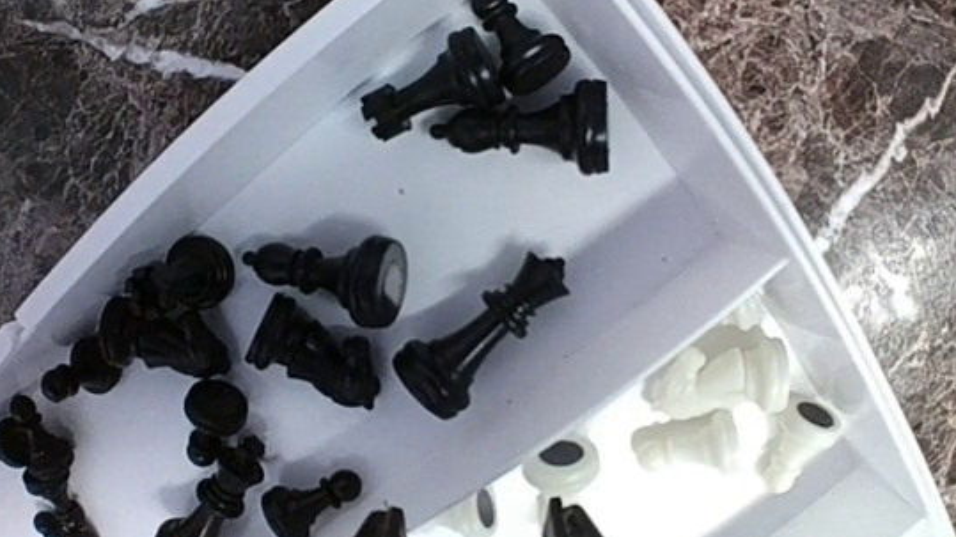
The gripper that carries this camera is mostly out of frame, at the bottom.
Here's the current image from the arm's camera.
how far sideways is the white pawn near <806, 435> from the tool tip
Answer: Just about 7.9 cm to the right.
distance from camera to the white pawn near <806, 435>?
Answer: The white pawn near <806, 435> sits about 12.2 cm away.
